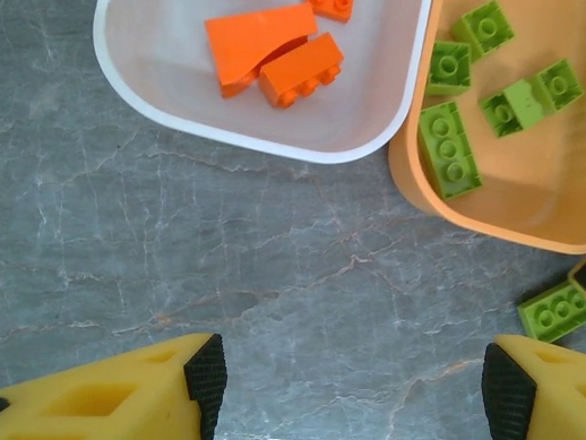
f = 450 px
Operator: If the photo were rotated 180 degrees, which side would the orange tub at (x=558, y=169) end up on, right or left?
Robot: left
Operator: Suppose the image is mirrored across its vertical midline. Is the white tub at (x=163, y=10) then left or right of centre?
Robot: right
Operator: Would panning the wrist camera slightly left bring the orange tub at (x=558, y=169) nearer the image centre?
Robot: no
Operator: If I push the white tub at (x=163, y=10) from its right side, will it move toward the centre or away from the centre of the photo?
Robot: away from the centre
